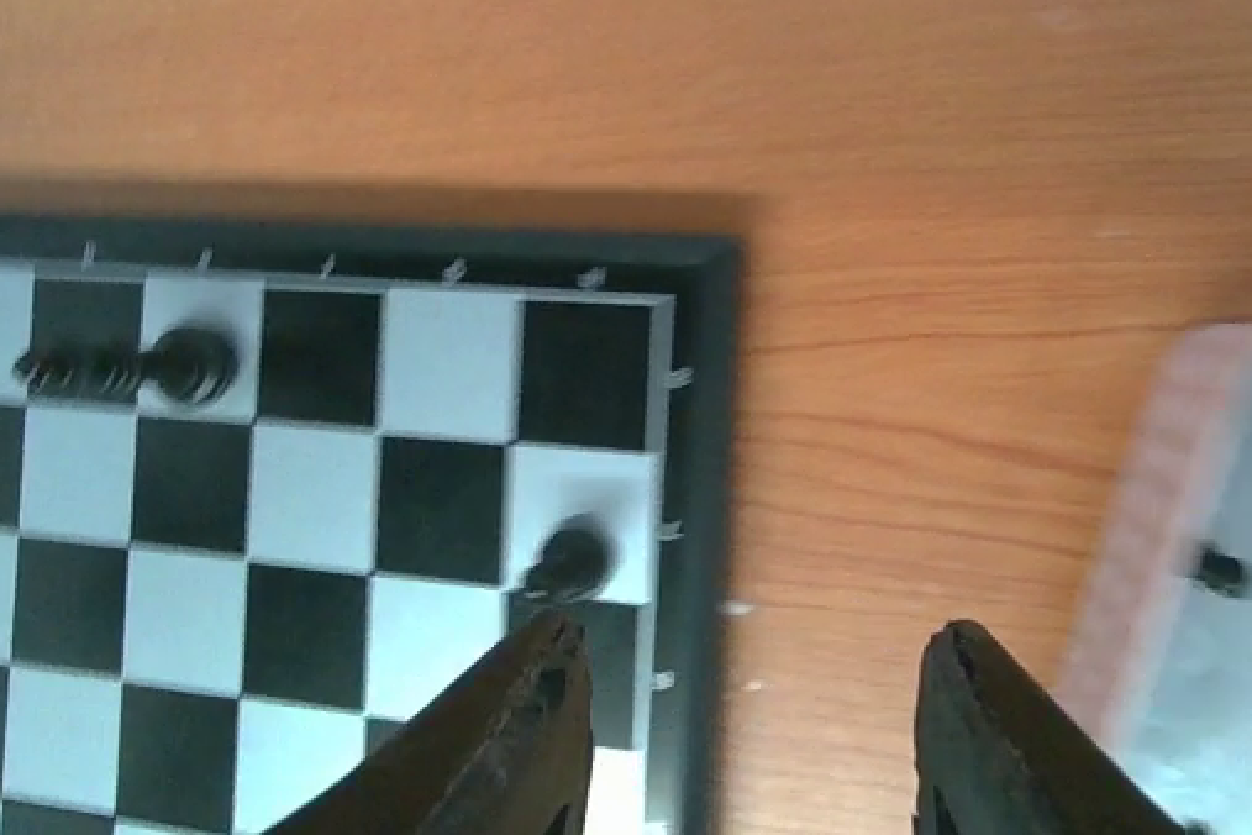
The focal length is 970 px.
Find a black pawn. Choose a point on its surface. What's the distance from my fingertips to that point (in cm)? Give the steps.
Where the fingertips would meet: at (764, 655), depth: about 9.6 cm
Black pawn: at (571, 566), depth: about 20.0 cm
Forward = object depth - fingertip depth = 20.0 - 9.6 = 10.4 cm
Right of the fingertips: about -3.8 cm
Down from the fingertips: about 1.7 cm
Straight-line distance = sqrt(forward^2 + right^2 + down^2) = sqrt(10.4^2 + (-3.8)^2 + 1.7^2) = 11.2 cm
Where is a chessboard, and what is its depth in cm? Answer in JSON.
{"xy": [216, 591], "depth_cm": 22.0}
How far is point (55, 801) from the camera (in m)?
0.23
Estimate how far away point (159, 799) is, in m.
0.22
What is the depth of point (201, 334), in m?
0.22
